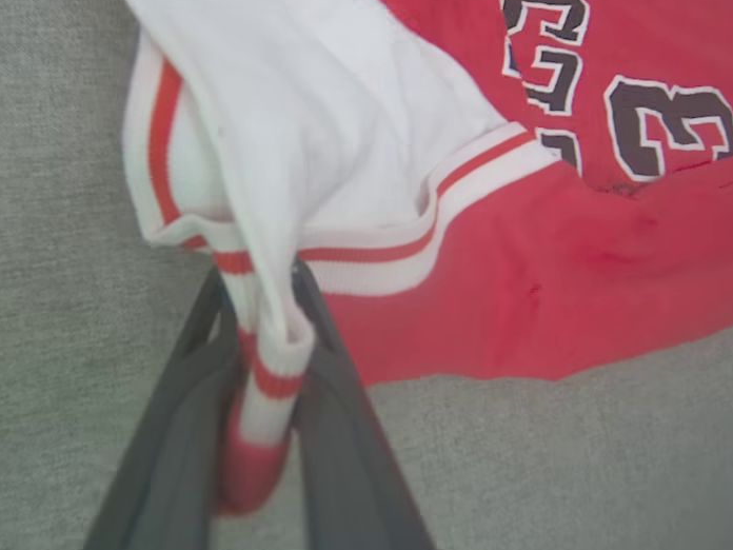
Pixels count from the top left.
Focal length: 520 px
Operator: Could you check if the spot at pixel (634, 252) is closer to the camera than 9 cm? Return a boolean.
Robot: False
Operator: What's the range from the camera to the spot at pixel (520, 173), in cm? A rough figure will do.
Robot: ~17 cm.
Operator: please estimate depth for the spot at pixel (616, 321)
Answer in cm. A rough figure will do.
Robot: ~20 cm.
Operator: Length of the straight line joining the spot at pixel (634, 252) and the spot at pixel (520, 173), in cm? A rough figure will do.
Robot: ~6 cm.
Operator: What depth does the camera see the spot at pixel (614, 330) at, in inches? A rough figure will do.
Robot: ~8 in.
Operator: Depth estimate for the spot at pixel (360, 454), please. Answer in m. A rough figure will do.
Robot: ~0.07 m.
